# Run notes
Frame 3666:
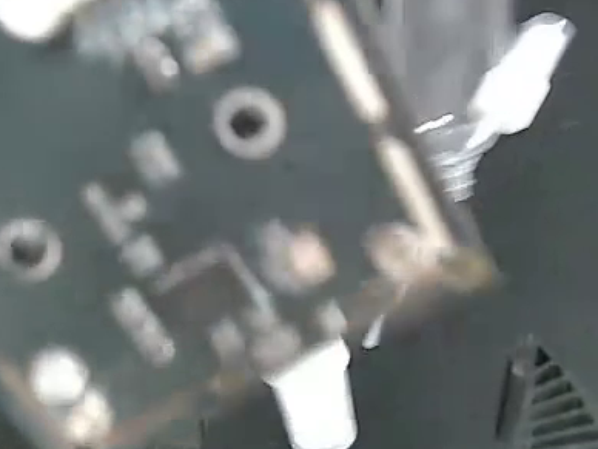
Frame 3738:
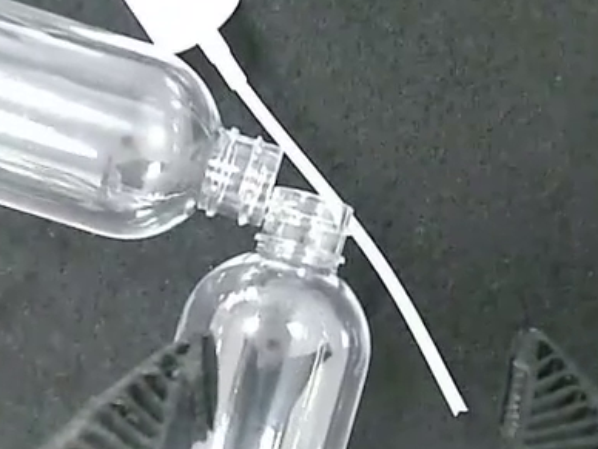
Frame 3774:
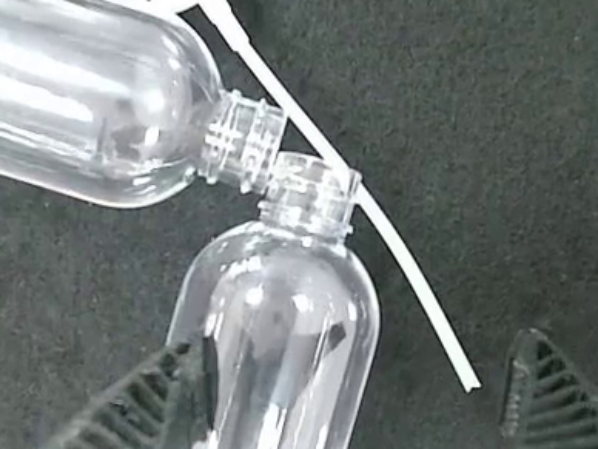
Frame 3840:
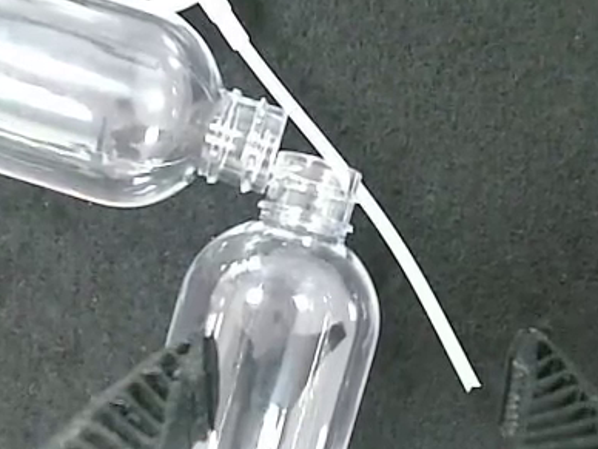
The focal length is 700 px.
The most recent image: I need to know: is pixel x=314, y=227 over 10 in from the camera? No
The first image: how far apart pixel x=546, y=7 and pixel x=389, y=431 8 in
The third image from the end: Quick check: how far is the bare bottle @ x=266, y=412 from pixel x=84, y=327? 3 in
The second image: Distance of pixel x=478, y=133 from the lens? 7 in
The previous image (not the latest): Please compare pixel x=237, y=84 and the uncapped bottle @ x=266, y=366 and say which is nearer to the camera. The uncapped bottle @ x=266, y=366
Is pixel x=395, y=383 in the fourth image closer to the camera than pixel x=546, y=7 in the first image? Yes
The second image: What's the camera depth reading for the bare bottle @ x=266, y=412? 5 in
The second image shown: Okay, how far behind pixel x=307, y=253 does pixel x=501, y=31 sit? 2 in
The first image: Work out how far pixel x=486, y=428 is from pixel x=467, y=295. 3 in
